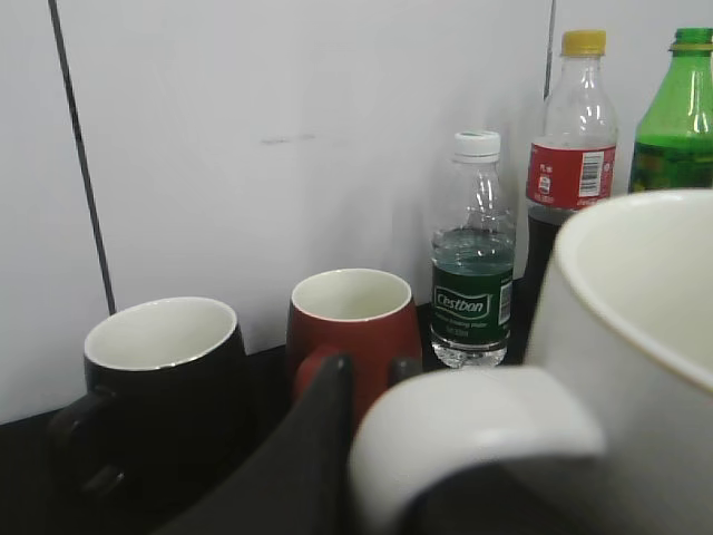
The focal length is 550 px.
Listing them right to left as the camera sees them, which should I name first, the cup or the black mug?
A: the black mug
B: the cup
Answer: B
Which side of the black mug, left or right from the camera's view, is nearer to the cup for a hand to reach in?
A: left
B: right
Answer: B
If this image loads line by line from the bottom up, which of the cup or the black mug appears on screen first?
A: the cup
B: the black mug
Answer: B
